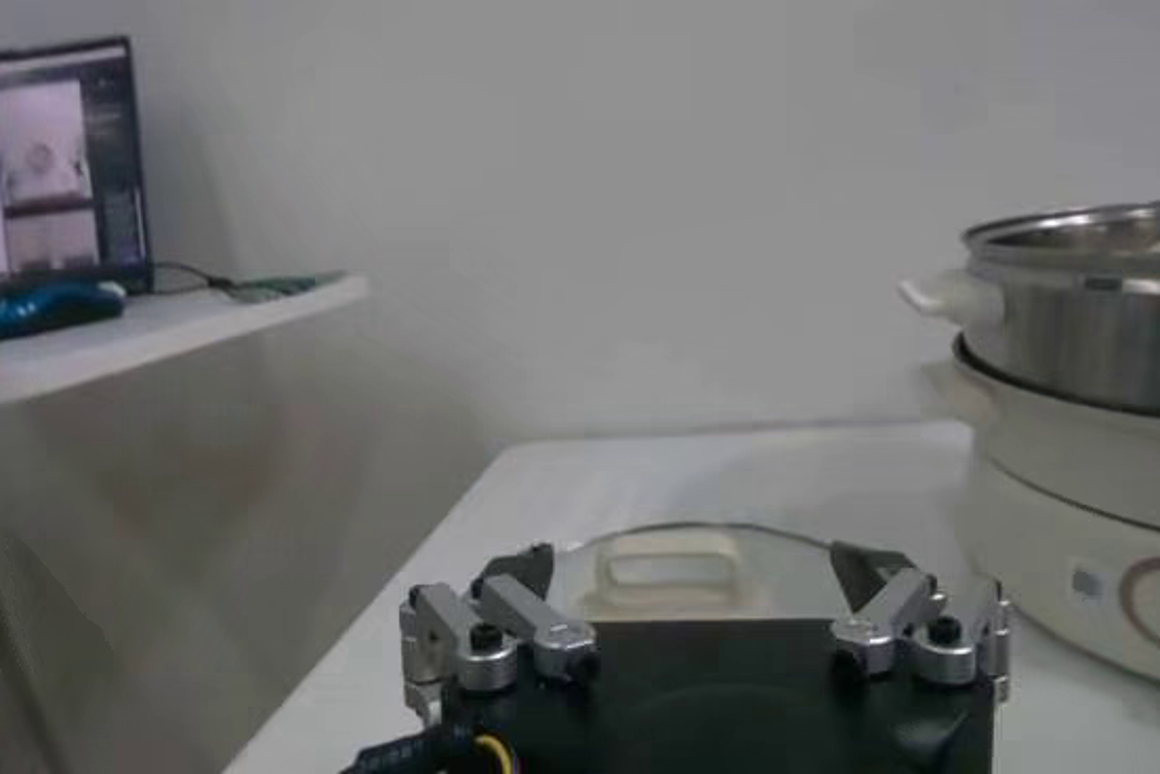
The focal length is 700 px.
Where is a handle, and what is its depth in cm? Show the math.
Position in the image: (953, 297)
Edge pixels: (904, 298), (1003, 298)
Size in the image = 1003 - 904 = 99 px
Physical size ≈ 5.4 cm
Distance from the camera = focal length × physical size / size in the image = 700 × 5.4 / 99 = 38.2 cm
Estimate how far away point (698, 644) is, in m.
0.17
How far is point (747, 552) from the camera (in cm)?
51.4
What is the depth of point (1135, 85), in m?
0.62
